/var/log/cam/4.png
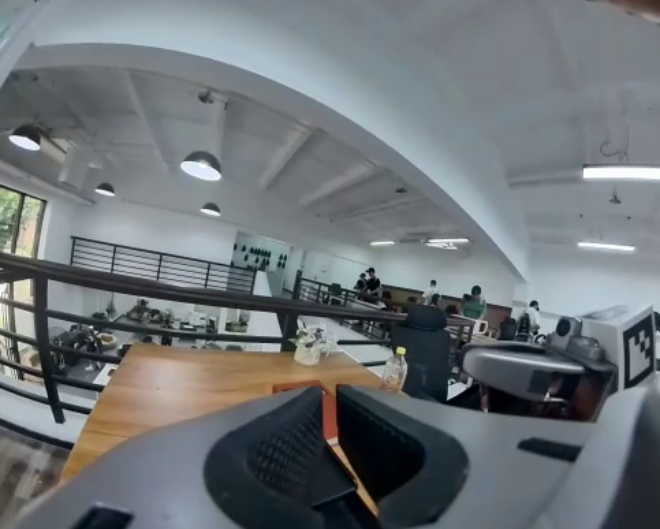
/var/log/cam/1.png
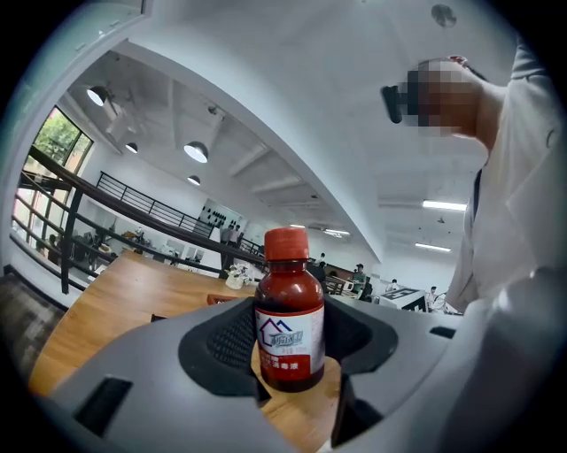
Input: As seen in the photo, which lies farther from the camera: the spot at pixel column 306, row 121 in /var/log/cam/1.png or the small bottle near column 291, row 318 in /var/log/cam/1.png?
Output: spot at pixel column 306, row 121 in /var/log/cam/1.png
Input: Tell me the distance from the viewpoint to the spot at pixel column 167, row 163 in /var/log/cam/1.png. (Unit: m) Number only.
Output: 4.22
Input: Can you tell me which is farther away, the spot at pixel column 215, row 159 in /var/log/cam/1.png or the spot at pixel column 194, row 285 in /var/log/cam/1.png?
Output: spot at pixel column 215, row 159 in /var/log/cam/1.png
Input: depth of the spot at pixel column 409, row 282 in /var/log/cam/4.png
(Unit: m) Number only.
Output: 6.48
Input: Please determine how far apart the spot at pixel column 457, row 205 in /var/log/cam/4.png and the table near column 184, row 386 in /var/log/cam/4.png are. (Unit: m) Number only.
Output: 2.45
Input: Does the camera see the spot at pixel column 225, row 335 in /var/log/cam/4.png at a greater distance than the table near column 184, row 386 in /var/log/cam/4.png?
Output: Yes
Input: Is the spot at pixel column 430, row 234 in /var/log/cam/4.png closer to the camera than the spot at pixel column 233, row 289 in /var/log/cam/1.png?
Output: No
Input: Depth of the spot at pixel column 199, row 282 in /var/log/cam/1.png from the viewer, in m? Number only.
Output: 0.69
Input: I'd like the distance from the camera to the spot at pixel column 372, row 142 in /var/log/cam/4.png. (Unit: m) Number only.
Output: 1.37
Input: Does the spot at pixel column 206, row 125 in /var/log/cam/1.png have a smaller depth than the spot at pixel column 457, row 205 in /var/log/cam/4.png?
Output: No
